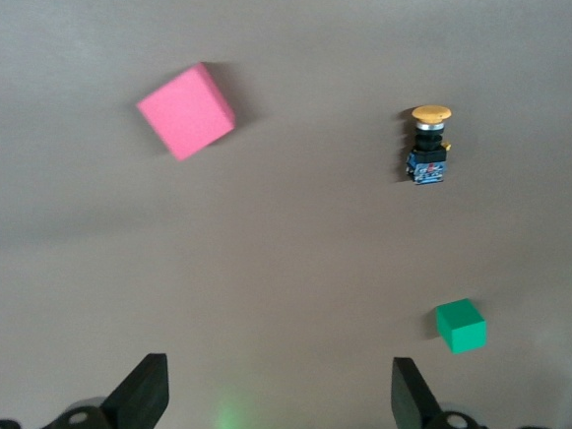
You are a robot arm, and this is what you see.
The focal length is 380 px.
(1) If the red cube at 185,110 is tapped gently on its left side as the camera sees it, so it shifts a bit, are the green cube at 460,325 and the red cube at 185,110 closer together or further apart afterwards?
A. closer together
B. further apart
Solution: A
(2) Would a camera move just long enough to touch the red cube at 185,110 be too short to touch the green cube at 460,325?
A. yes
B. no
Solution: A
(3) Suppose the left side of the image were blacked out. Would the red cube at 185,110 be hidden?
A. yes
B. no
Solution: A
